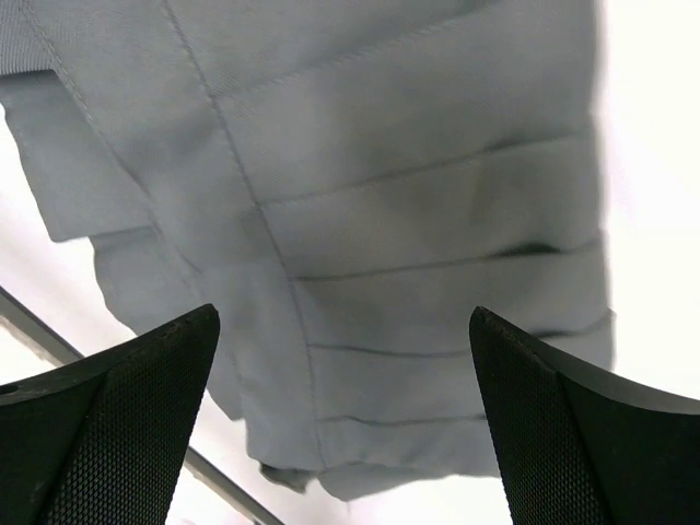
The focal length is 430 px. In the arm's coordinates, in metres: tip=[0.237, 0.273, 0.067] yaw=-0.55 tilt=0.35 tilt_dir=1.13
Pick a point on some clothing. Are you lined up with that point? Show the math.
Clothing: at (348, 174)
Where the gripper would land: (349, 263)
Error right in the image: about 0.001 m
Error up in the image: about 0.039 m
Image right, in the arm's axes = (cos(yaw), sin(yaw)) = (cos(-0.55), sin(-0.55)) = (0.853, -0.523)
Image up, in the arm's axes = (-sin(yaw), cos(yaw)) = (0.523, 0.853)
Move = error right * image right + error up * image up = 0.001 * (0.853, -0.523) + 0.039 * (0.523, 0.853) = (0.021, 0.033) m
Target = tip + move = (0.237, 0.273) + (0.021, 0.033) = (0.258, 0.306) m
Distance to move = sqrt(0.021^2 + 0.033^2) = 0.039 m
Lined up (within 0.02 m)? 0.039 >= 0.02, so no
